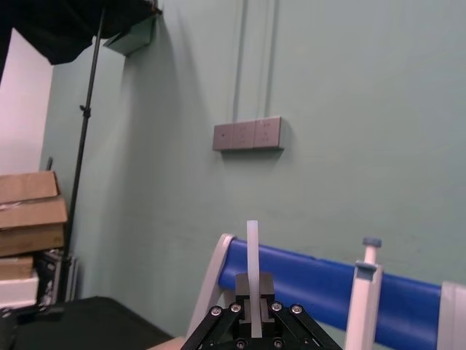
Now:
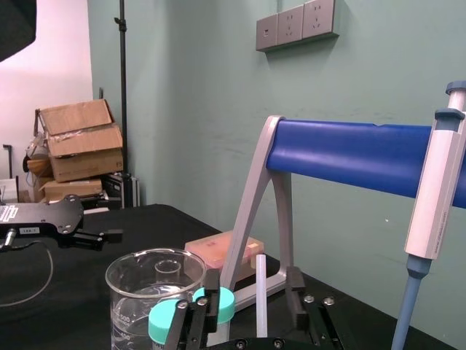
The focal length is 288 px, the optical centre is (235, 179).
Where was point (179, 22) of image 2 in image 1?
[142, 113]
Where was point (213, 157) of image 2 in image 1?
[163, 243]
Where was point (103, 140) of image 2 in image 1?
[43, 214]
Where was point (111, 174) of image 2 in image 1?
[47, 251]
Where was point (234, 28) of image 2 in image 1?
[194, 127]
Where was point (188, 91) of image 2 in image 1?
[144, 175]
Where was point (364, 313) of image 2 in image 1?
out of view
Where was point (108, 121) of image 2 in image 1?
[54, 194]
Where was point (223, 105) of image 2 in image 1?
[178, 193]
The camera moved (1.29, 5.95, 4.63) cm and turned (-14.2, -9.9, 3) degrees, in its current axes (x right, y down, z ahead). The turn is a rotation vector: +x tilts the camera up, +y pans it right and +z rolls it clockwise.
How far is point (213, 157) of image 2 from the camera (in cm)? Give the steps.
Match in image 1: (163, 243)
Lens distortion: small
With the camera's turn undone = (163, 243) rotated by (14.2, 9.9, -3) degrees = (217, 172)
Parallax in y = 172 - 157 = 15 px
Pixels from centre = 172 - 179 = -7 px
Depth = (focal length * move down - pixels from centre * move ahead) / parallax = (288 * 5.95 - (-7) * 4.63) / 15 = (1713.6 - (-32.41)) / 15 = 1746.01 / 15 = 116.4 cm
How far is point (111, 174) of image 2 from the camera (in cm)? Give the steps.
Match in image 1: (47, 251)
Lens distortion: small
With the camera's turn undone = (47, 251) rotated by (14.2, 9.9, -3) degrees = (118, 182)
Parallax in y = 182 - 174 = 8 px, too small to triangulate
Depth ≈ 177.1 cm
